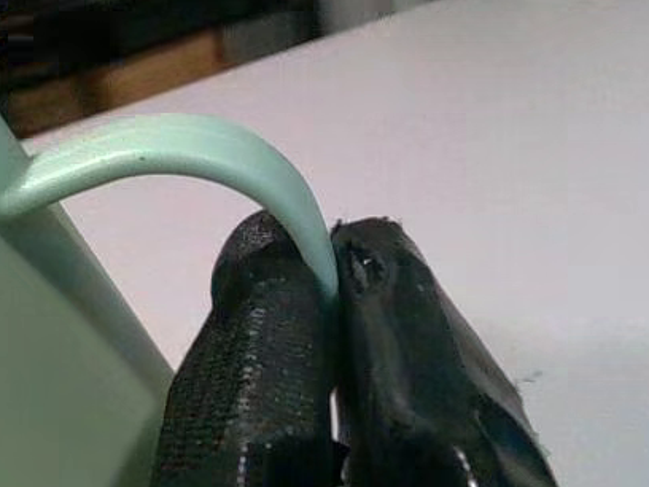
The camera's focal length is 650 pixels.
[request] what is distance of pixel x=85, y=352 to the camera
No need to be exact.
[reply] 92 mm
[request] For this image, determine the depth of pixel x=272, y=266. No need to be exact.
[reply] 75 mm
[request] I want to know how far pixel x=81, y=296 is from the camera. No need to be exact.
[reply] 92 mm
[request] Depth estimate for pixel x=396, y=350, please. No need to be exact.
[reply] 66 mm
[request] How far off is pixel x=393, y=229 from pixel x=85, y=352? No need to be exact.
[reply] 47 mm
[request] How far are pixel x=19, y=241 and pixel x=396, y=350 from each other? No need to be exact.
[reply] 50 mm
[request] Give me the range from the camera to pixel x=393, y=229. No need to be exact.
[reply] 83 mm
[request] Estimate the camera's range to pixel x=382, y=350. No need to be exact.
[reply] 67 mm
